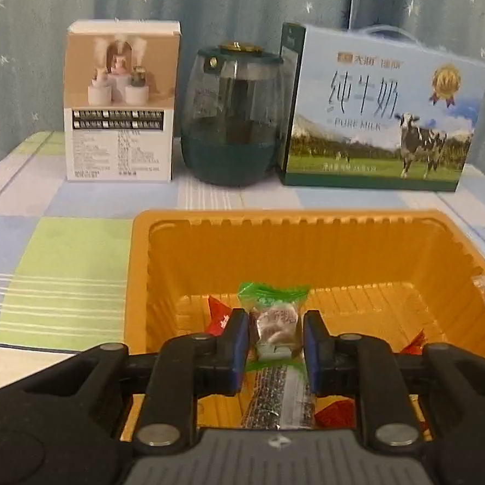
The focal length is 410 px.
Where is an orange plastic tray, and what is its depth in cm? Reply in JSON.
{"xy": [305, 251], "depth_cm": 33.3}
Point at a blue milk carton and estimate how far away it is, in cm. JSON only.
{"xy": [379, 109], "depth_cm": 49.8}
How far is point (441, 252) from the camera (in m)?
0.346
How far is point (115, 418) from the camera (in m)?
0.078
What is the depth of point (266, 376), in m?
0.244
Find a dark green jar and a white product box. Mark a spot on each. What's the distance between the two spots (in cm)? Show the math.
Dark green jar: at (232, 115), depth: about 45.7 cm
White product box: at (120, 104), depth: about 43.0 cm
Gap across the image: about 12.8 cm
Depth gap = 45.7 - 43.0 = 2.7 cm
Distance = sqrt(gap across the image^2 + depth gap^2) = sqrt(12.8^2 + 2.7^2) = 13.1 cm
